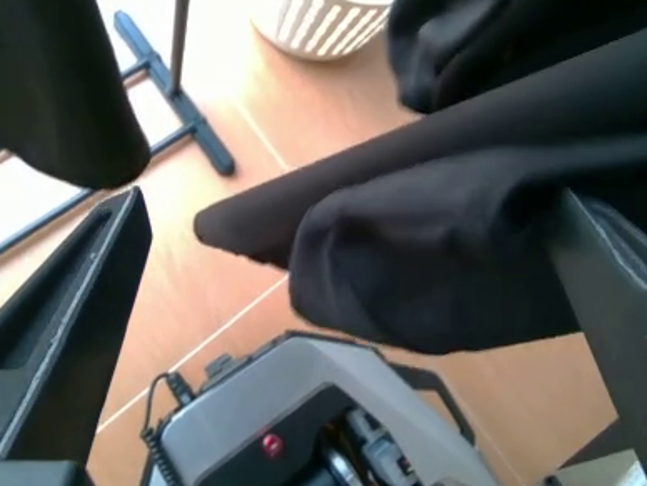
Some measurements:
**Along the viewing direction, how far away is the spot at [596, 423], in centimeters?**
131 centimeters

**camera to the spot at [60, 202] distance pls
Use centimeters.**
108 centimeters

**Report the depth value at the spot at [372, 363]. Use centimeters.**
95 centimeters

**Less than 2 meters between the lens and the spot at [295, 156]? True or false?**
true

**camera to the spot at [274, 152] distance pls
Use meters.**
1.22 meters

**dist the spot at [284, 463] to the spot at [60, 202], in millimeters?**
666 millimeters

